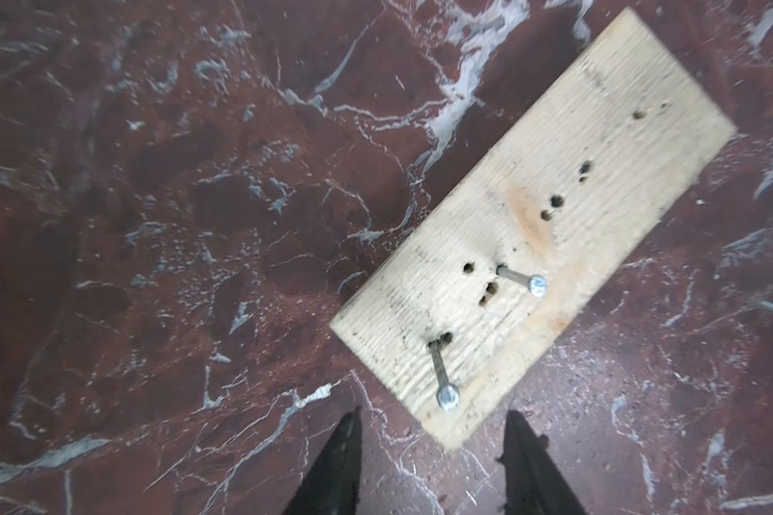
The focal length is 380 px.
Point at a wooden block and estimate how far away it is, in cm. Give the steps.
Location: (625, 117)
Edge pixels: (389, 388), (686, 72)
Size in pixels = sqrt((686 - 389)^2 + (388 - 72)^2) = 434 px
Actual size ≈ 20.0 cm
Distance from the camera = focal length * actual size / size in pixels = 380 * 20.0 / 434 = 17.5 cm
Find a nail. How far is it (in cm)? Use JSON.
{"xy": [535, 283], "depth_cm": 13.2}
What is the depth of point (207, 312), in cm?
20.2
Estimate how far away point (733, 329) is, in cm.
22.4
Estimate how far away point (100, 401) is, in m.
0.196
